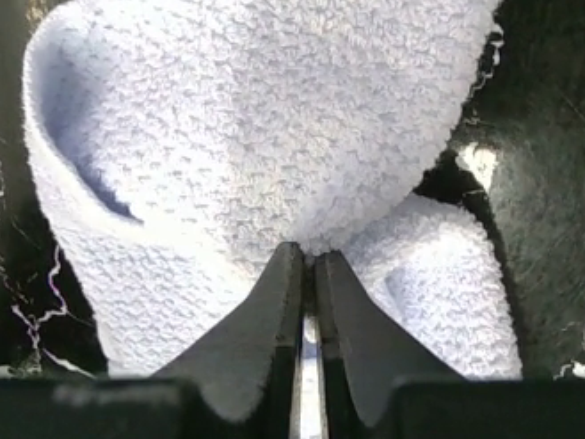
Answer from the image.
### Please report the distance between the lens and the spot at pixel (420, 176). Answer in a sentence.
It's roughly 0.159m from the lens.

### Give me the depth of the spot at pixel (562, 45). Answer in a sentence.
It's roughly 0.152m from the lens.

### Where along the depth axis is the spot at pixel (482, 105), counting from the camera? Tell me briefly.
Maybe 0.164m.

